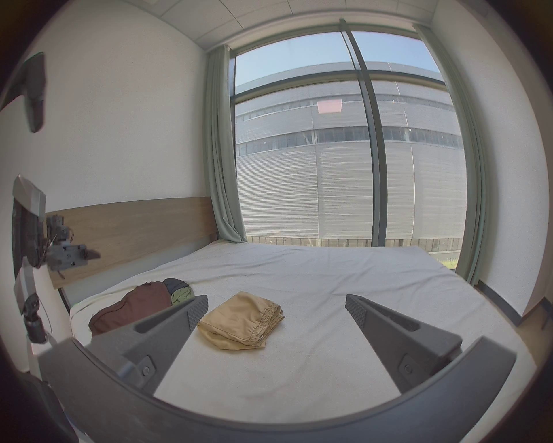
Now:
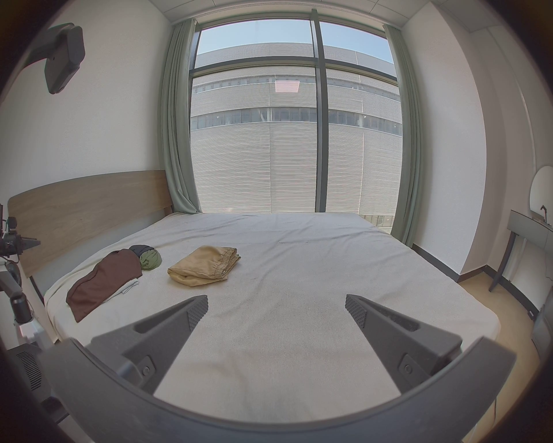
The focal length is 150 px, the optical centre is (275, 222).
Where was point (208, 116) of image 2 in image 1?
[255, 143]
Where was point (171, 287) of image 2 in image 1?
[197, 343]
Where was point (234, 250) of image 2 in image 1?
[277, 308]
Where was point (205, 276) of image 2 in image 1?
[238, 341]
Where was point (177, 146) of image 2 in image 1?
[223, 174]
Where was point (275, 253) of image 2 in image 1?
[327, 312]
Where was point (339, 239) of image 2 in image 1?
[406, 290]
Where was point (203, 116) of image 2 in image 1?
[250, 142]
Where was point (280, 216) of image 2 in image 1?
[333, 252]
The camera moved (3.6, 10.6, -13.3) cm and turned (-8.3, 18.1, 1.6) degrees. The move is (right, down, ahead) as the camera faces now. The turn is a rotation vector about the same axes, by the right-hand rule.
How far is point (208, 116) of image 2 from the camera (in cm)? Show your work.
In image 1: (255, 143)
Lens distortion: too large to triangulate
Estimated depth ≈ 130.2 cm
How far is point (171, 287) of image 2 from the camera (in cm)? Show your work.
In image 1: (197, 343)
Lens distortion: too large to triangulate
Estimated depth ≈ 45.3 cm
